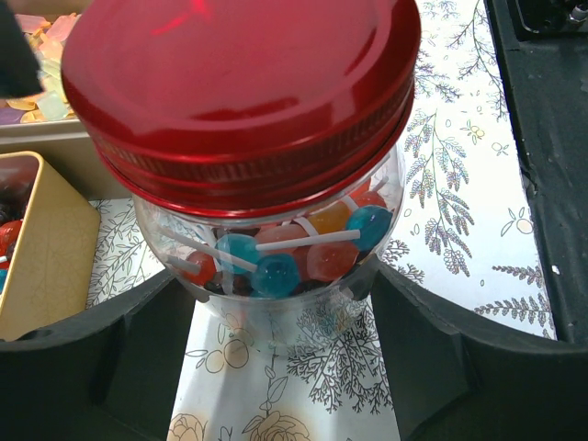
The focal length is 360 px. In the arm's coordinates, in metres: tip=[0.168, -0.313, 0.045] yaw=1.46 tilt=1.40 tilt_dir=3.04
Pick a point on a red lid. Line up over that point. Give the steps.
Red lid: at (223, 107)
Where the gripper would land: (283, 267)
Offset right in the picture ~ 0.000 m
Offset up in the picture ~ -0.019 m (as if seen from straight overhead; perspective puts the point's pixel above the landing spot)
Picture right, in the arm's axes = (cos(yaw), sin(yaw)) = (cos(1.46), sin(1.46)) = (0.111, 0.994)
Picture up, in the arm's axes = (-sin(yaw), cos(yaw)) = (-0.994, 0.111)
Move = offset right * picture right + offset up * picture up = 0.000 * (0.111, 0.994) + (-0.019) * (-0.994, 0.111) = (0.019, -0.002) m
Goal = tip + move = (0.168, -0.313) + (0.019, -0.002) = (0.187, -0.315) m
Distance to move = sqrt(0.019**2 + (-0.002)**2) = 0.019 m
Lined up before moving (within 0.02 m)? 0.019 < 0.02, so yes
